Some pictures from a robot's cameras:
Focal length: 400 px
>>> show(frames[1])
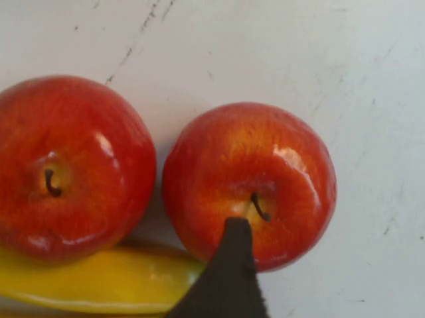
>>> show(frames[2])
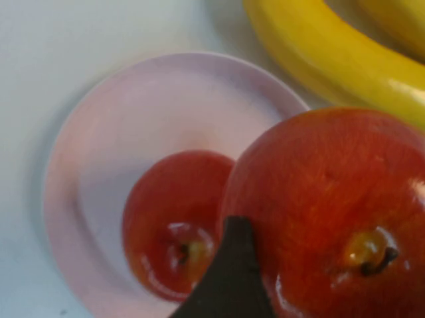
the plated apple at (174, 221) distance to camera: 7.8 in
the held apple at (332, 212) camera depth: 4.1 in
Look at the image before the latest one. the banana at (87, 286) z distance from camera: 7.7 in
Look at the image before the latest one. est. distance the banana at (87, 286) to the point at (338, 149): 6.0 in
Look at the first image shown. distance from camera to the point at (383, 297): 9.8 in
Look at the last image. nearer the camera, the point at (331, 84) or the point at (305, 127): the point at (305, 127)
